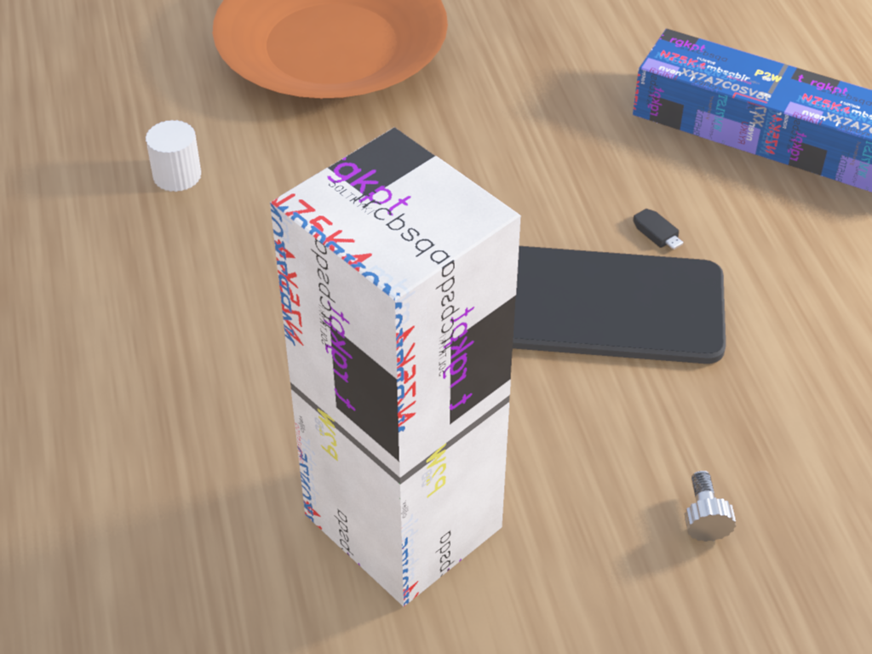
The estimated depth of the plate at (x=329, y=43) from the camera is 100 centimetres.
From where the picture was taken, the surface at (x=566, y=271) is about 85 centimetres away.
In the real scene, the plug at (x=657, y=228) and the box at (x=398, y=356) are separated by 34 centimetres, point to point.
